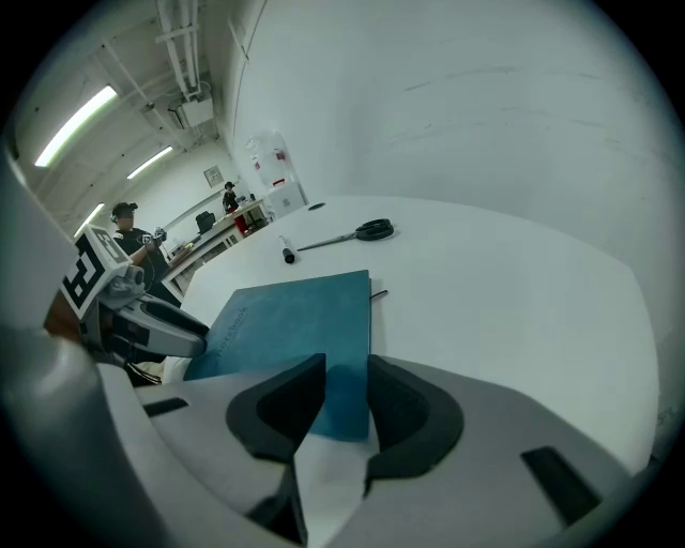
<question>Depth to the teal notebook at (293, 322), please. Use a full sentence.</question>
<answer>The teal notebook at (293, 322) lies at roughly 152 mm from the camera.</answer>
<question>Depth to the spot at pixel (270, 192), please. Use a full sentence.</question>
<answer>The spot at pixel (270, 192) lies at roughly 1194 mm from the camera.</answer>
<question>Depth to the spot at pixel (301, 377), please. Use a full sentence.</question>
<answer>The spot at pixel (301, 377) lies at roughly 79 mm from the camera.</answer>
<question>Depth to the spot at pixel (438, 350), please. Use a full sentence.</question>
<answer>The spot at pixel (438, 350) lies at roughly 107 mm from the camera.</answer>
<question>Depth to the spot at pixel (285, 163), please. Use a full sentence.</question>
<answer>The spot at pixel (285, 163) lies at roughly 1185 mm from the camera.</answer>
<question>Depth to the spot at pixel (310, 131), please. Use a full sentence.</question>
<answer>The spot at pixel (310, 131) lies at roughly 766 mm from the camera.</answer>
